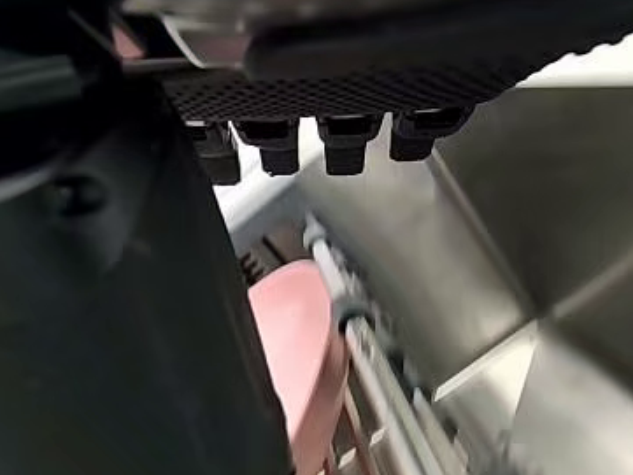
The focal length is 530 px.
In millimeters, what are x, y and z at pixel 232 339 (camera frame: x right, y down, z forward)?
(-10, 12, 63)

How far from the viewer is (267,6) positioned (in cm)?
5.3

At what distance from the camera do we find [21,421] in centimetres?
5.0

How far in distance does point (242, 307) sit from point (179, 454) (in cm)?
2.0

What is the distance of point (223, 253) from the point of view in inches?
2.60

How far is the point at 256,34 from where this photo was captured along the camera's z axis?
5.7 cm

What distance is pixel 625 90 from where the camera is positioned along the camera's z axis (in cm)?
22.0

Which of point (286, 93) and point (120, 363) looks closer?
point (120, 363)

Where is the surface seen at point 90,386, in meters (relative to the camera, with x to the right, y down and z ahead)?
(-0.022, 0.015, 0.051)

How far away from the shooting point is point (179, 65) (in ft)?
0.213

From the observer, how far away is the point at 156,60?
0.201ft

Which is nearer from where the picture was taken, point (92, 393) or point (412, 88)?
point (92, 393)

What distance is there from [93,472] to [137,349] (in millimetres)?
14

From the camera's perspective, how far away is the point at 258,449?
65 millimetres

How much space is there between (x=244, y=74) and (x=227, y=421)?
1.64 inches

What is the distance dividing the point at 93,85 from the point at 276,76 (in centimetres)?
2.1

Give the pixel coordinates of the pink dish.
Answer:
(305, 342)
